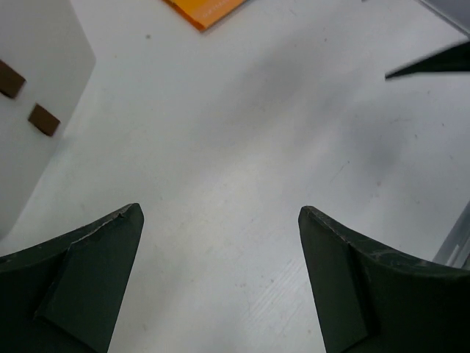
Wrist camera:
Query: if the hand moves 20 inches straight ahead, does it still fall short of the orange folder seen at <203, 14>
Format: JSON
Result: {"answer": false}
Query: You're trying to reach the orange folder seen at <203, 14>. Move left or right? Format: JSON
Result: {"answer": "left"}
